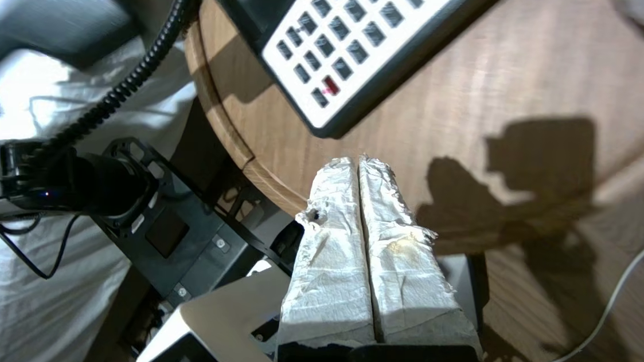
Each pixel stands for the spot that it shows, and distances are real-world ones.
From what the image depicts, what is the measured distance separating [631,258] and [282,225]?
0.68 metres

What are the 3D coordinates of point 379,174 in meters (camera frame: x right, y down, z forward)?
(0.017, -0.002, 0.111)

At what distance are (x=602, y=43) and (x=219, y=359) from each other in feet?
1.05

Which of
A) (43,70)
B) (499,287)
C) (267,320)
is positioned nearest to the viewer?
(267,320)

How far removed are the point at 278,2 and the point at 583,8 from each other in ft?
0.62

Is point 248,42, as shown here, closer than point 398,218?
No

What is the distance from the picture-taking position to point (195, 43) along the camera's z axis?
34.8cm

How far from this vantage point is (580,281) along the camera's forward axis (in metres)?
0.75

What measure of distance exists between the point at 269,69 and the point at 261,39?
22 millimetres

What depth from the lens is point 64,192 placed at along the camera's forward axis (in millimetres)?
427

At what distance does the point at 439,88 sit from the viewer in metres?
0.26

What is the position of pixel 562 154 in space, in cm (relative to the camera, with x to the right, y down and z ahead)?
(15.1, -1.7, 22.9)

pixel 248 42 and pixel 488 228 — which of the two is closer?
pixel 488 228

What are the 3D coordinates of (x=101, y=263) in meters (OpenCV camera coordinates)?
(-0.521, 0.195, 0.860)

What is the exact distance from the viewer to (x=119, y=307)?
1.10 meters

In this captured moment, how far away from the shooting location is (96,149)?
24.33 inches

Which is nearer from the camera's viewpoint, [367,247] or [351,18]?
[367,247]

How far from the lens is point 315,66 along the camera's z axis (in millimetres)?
258

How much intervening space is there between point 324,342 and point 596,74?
0.24 metres

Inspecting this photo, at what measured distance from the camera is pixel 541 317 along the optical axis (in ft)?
2.62

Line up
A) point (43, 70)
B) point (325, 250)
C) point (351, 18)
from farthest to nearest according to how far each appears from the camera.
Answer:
1. point (43, 70)
2. point (351, 18)
3. point (325, 250)

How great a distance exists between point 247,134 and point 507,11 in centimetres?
22.5

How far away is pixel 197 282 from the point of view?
0.52 meters
